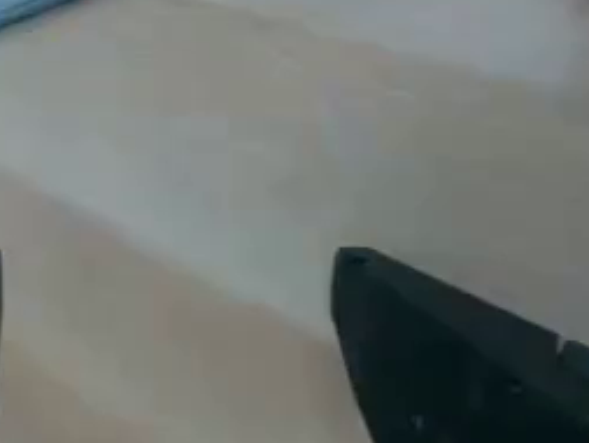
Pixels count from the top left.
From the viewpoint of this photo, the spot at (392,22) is 11 cm away.
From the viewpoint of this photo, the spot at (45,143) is 15 cm away.
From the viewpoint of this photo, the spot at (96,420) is 17 cm away.
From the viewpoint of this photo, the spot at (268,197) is 13 cm away.
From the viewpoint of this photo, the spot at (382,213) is 12 cm away.
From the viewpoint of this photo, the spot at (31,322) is 17 cm away.
